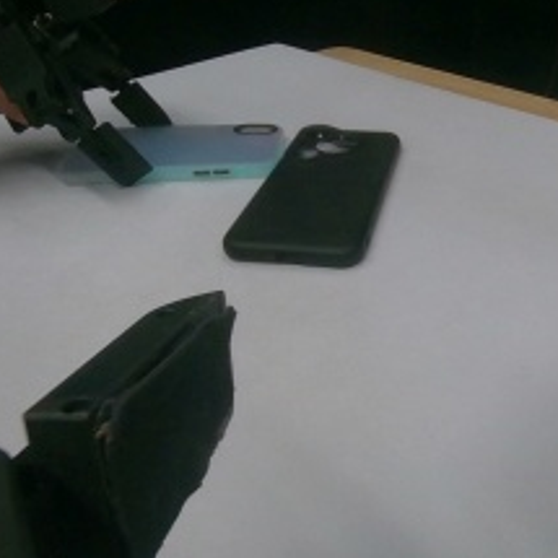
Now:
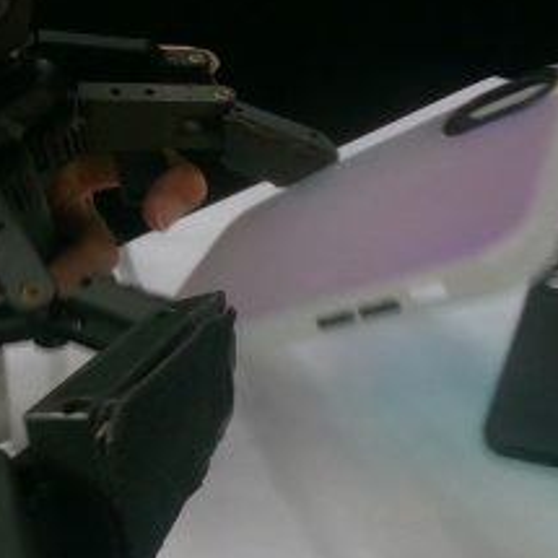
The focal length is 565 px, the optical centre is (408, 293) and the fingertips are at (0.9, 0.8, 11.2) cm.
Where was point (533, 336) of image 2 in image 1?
[280, 182]
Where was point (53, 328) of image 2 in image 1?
out of view
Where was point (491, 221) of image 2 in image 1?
out of view
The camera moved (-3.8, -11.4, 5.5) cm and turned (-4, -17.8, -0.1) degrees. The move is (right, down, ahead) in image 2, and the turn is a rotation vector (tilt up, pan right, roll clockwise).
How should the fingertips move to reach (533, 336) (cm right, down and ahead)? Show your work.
In image 1: (280, 182)
Lens distortion: small
Without the rotation = (280, 182) rotated by (4, 17.8, 0.1) degrees = (457, 143)
Disparity in y = 143 − 336 = -193 px
Pixels from centre = 143 − 293 = -150 px
Depth = (focal length × move down − pixels from centre × move ahead) ÷ disparity = (565 × (-11.4) − (-150) × 5.5) ÷ (-193) = (-6441 − (-825)) ÷ (-193) = -5616 ÷ (-193) = 29.1 cm
Right of the camera = (x − centre x) × depth ÷ focal length = (533 − 408) × 29.1 ÷ 565 = 6.4 cm
Down from the camera = (y − centre y) × depth ÷ focal length = (336 − 293) × 29.1 ÷ 565 = 2.2 cm
Offset = (right, down, depth) − fingertips = (6.4, 2.2, 29.1) − (0.9, 0.8, 11.2) = (5.5, 1.4, 17.9) cm
Between the fingers? no
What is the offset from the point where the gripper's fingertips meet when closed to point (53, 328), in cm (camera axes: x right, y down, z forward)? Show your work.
In image 1: out of view, so can't triangulate
Depth ≈ 13.8 cm
Right of the camera = (x − centre x) × depth ÷ focal length = (53 − 408) × 13.8 ÷ 565 = -8.7 cm
Down from the camera = (y − centre y) × depth ÷ focal length = (328 − 293) × 13.8 ÷ 565 = 0.9 cm
Offset = (right, down, depth) − fingertips = (-8.7, 0.9, 13.8) − (0.9, 0.8, 11.2) = (-9.6, 0.1, 2.6) cm
Between the fingers? no
